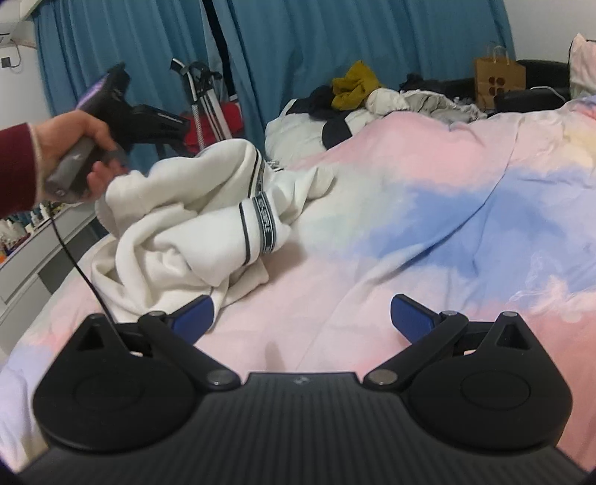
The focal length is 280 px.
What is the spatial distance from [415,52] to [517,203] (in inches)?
57.49

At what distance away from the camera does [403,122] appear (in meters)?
0.470

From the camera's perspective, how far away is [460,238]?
0.250 meters

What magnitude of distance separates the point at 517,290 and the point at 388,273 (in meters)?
0.120

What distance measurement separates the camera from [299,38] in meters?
1.223

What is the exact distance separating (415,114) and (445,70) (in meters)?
1.224

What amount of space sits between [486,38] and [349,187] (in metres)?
1.764

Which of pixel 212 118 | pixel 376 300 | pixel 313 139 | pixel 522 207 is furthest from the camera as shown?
pixel 212 118

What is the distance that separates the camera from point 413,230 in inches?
10.90

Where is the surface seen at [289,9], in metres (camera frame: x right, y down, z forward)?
(-0.081, -1.215, 1.125)

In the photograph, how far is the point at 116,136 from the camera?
24.7 cm

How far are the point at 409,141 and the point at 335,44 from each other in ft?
3.973

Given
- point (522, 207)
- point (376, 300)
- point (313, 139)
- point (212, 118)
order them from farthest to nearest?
1. point (212, 118)
2. point (313, 139)
3. point (522, 207)
4. point (376, 300)

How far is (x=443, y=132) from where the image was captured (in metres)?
0.426

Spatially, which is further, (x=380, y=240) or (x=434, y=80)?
(x=434, y=80)

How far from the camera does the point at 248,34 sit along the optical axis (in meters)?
1.187

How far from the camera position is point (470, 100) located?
4.108 ft

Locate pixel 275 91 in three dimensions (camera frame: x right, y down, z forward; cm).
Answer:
(-16.0, -78.3, 136.2)

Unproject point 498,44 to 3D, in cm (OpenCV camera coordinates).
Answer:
(125.9, -124.1, 113.6)

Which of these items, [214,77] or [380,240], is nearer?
[380,240]

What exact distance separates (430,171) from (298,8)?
4.557 feet

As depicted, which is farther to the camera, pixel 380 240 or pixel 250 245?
pixel 380 240

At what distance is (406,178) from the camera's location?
1.146 feet
